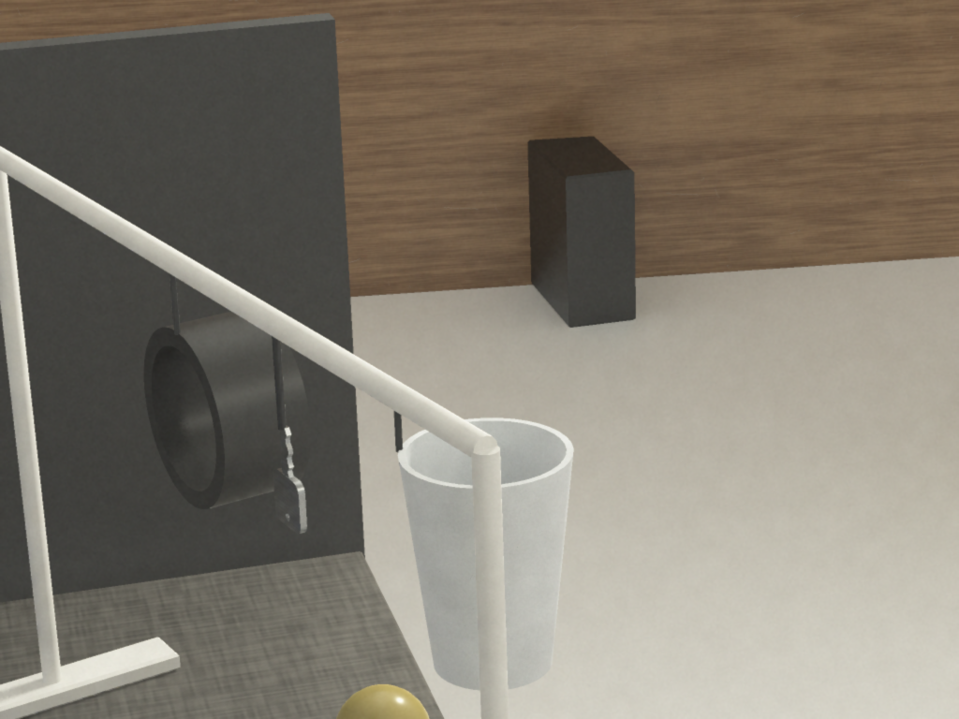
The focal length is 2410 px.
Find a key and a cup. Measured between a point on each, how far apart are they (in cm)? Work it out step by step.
Key: at (289, 490), depth ≈ 112.8 cm
Cup: at (523, 544), depth ≈ 100.0 cm
Offset across the image ≈ 10.8 cm
Depth offset = 112.8 − 100.0 = 12.8 cm
Distance = √(offset across the image² + depth offset²) = √(10.8² + 12.8²) = 16.7 cm
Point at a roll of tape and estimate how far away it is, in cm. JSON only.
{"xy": [233, 404], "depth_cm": 118.5}
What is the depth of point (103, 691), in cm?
150.5
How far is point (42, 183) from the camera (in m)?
1.307
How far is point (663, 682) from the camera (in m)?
2.863
